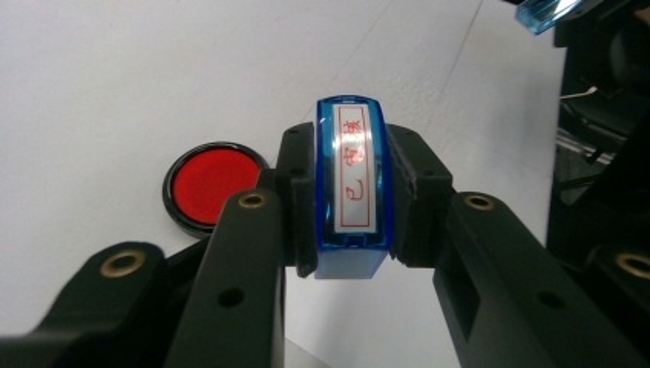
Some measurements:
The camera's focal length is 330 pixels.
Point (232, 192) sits 211 millimeters from the camera.
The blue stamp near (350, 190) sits 96 millimeters from the camera.
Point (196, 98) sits 263 millimeters from the camera.
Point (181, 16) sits 314 millimeters from the camera.
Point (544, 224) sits 244 millimeters from the camera.
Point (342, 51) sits 318 millimeters from the camera.
